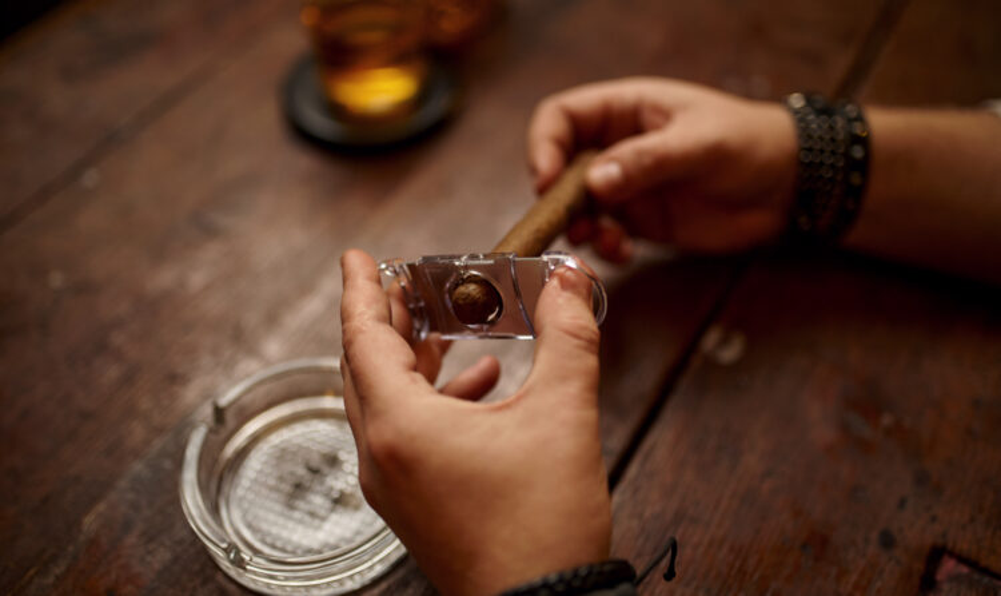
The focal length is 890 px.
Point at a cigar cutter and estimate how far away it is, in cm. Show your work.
Position in the image: (491, 291)
Edges: (385, 286), (603, 291)
Size in pixels = sqrt((603 - 385)^2 + (291 - 286)^2) = 218 px
Real size ≈ 8.5 cm
Depth = focal length * real size / size in pixels = 890 * 8.5 / 218 = 34.7 cm
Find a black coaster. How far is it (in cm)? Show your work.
Position in the image: (367, 134)
Edges: (284, 110), (451, 111)
Size in pixels = sqrt((451 - 284)^2 + (111 - 110)^2) = 167 px
Real size ≈ 9.8 cm
Depth = focal length * real size / size in pixels = 890 * 9.8 / 167 = 52.2 cm
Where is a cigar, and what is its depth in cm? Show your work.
Position in the image: (526, 241)
Edges: (461, 321), (594, 151)
Size in pixels = sqrt((594 - 461)^2 + (321 - 151)^2) = 216 px
Real size ≈ 8.7 cm
Depth = focal length * real size / size in pixels = 890 * 8.7 / 216 = 35.8 cm
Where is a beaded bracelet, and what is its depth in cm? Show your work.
Position in the image: (828, 167)
Edges: (824, 242), (830, 103)
Size in pixels = sqrt((830 - 824)^2 + (242 - 103)^2) = 139 px
Real size ≈ 7.0 cm
Depth = focal length * real size / size in pixels = 890 * 7.0 / 139 = 44.8 cm
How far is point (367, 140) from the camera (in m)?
0.512
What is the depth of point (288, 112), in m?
0.530
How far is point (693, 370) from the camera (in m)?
0.414
